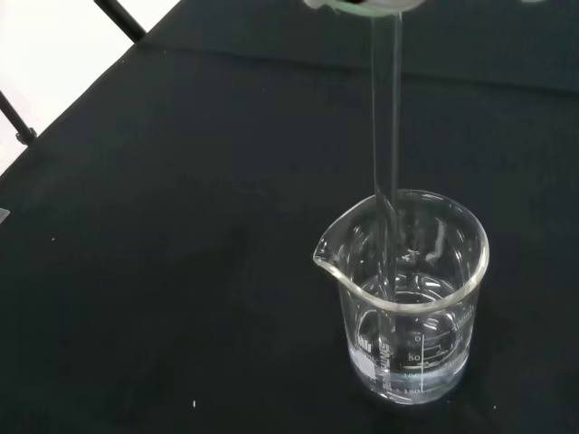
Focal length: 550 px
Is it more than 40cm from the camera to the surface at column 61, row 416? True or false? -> False.
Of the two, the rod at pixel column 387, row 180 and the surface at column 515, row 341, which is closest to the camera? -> surface at column 515, row 341
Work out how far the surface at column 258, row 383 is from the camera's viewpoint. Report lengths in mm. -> 310
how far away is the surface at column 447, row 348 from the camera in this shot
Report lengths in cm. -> 25.3
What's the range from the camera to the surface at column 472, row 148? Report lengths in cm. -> 40.6
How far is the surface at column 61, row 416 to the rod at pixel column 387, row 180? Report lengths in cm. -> 25.7
